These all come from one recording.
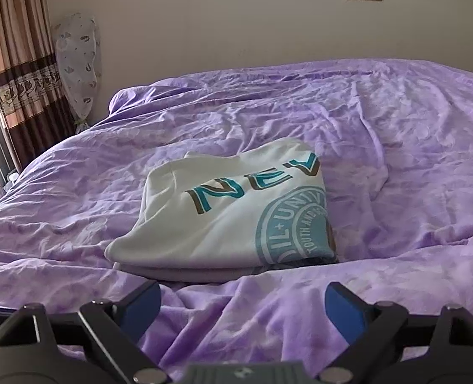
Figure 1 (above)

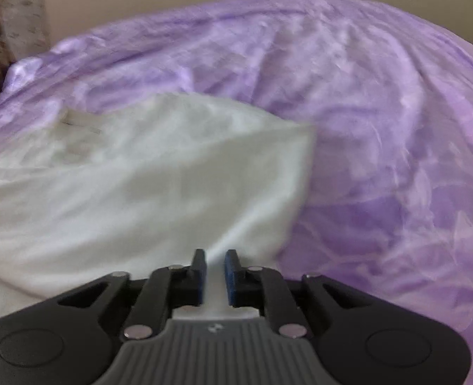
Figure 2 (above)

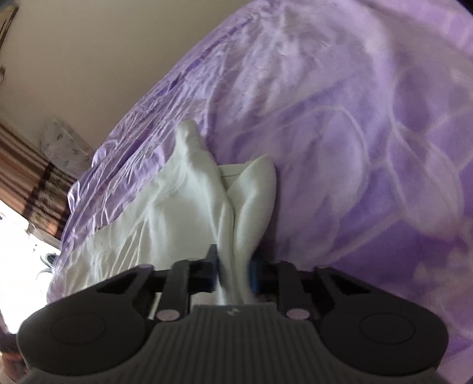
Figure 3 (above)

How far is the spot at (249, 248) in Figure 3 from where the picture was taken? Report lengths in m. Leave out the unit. 0.12
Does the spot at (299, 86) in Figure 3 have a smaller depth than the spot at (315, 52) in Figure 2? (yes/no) Yes
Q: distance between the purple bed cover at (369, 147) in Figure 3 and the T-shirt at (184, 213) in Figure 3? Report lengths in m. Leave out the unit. 0.15
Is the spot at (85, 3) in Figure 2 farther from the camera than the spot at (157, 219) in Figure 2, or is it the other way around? spot at (85, 3) in Figure 2
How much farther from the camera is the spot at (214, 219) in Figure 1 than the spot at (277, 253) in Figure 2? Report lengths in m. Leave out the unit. 0.19
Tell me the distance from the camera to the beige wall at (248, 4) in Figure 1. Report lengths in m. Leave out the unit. 1.80
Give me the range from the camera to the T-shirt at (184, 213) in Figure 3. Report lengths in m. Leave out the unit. 0.19
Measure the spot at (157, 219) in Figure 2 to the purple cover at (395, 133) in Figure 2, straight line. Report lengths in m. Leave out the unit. 0.26
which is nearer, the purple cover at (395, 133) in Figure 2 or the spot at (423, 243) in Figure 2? spot at (423, 243) in Figure 2
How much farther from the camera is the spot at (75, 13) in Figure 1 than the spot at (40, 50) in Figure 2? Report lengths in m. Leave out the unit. 0.43
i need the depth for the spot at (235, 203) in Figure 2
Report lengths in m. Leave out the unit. 0.22
